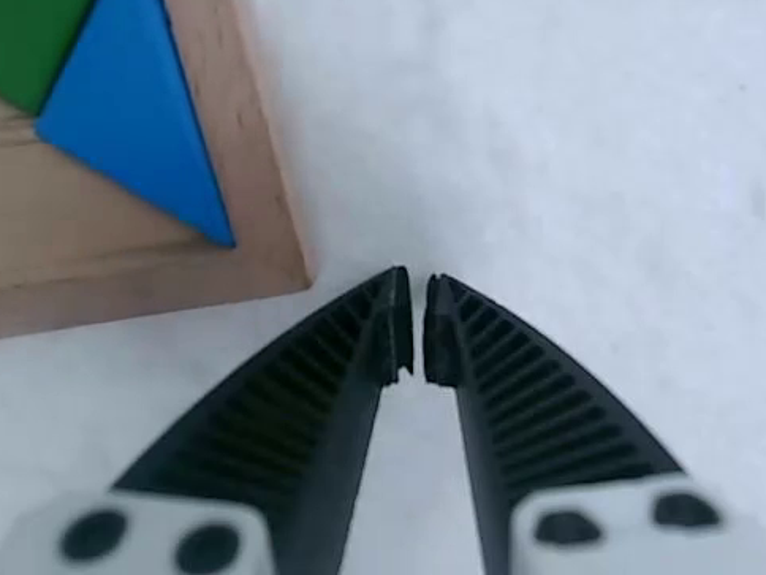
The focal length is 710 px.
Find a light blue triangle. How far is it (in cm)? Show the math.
Location: (130, 102)
Endpoints: (39, 132), (186, 88)
Size in the image = sqrt((186 - 39)**2 + (132 - 88)**2) = 153 px
True size ~ 2.5 cm
Depth = focal length * true size / size in the image = 710 * 2.5 / 153 = 11.6 cm
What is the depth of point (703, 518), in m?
0.073
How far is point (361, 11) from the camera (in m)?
0.111
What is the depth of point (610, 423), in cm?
9.2
